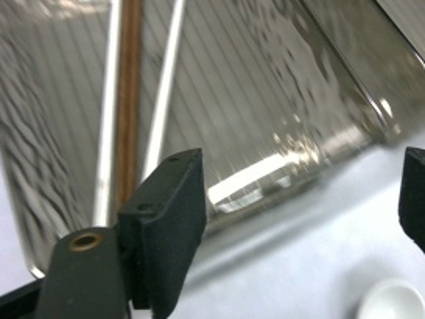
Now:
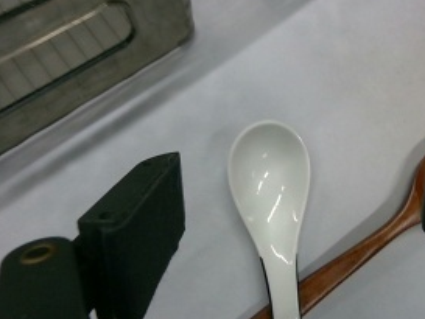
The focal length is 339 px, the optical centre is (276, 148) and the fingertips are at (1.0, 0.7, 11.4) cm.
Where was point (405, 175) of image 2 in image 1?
out of view
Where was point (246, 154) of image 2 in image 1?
[374, 309]
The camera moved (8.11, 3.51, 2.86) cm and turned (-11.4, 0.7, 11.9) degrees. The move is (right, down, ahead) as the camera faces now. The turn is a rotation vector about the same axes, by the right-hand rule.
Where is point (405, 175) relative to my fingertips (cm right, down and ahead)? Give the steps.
In image 1: out of view, so can't triangulate
Depth by eye ≈ 19.9 cm
Right of the camera = (x − centre x) × depth / focal length = (405 − 276) × 19.9 / 339 = 7.6 cm
Down from the camera = (y − centre y) × depth / focal length = (175 − 148) × 19.9 / 339 = 1.6 cm
From the fingertips = (right, down, depth) − fingertips = (7.6, 1.6, 19.9) − (1.0, 0.7, 11.4) = (6.6, 0.9, 8.5) cm
Between the fingers? no
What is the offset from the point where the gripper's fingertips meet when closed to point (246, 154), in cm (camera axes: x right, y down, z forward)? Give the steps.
In image 1: (374, 309)
Lens distortion: small
With the camera's turn undone = (374, 309) rotated by (11.4, -0.7, -11.9) degrees = (386, 212)
Shift in x = 386 − 246 = 140 px
Pixels from centre = 386 − 276 = 110 px
Depth = (focal length × move right − pixels from centre × move ahead) / shift = (339 × 8.11 − 110 × 2.86) / 140 = (2749.29 − 314.6) / 140 = 2434.69 / 140 = 17.4 cm
Right of the camera = (x − centre x) × depth / focal length = (246 − 276) × 17.4 / 339 = -1.5 cm
Down from the camera = (y − centre y) × depth / focal length = (154 − 148) × 17.4 / 339 = 0.3 cm
From the fingertips = (right, down, depth) − fingertips = (-1.5, 0.3, 17.4) − (1.0, 0.7, 11.4) = (-2.5, -0.4, 6.0) cm
Between the fingers? no
